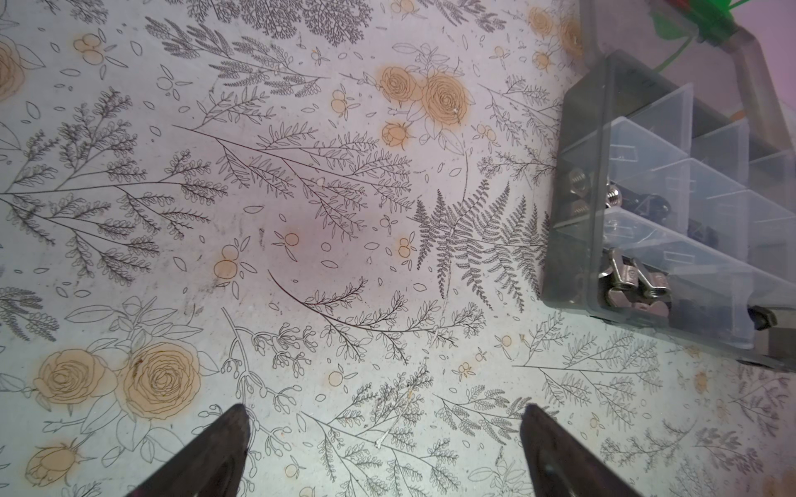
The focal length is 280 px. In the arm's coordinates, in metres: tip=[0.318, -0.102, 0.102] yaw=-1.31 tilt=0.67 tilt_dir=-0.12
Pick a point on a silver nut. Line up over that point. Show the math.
Silver nut: pixel (615, 295)
Going straight down, the gripper lands at: (343, 365)
Gap right in the image ~ 0.238 m
Gap up in the image ~ 0.042 m
Image right, in the arm's axes = (cos(yaw), sin(yaw)) = (cos(-1.31), sin(-1.31)) = (0.258, -0.966)
Image up, in the arm's axes = (-sin(yaw), cos(yaw)) = (0.966, 0.258)
Move = gap right * image right + gap up * image up = 0.238 * (0.258, -0.966) + 0.042 * (0.966, 0.258) = (0.102, -0.219) m
New position = tip + move = (0.318, -0.102) + (0.102, -0.219) = (0.420, -0.321) m
Length of the move = sqrt(0.102**2 + (-0.219)**2) = 0.242 m
Lined up before the move (within 0.02 m)? 0.242 >= 0.02, so no
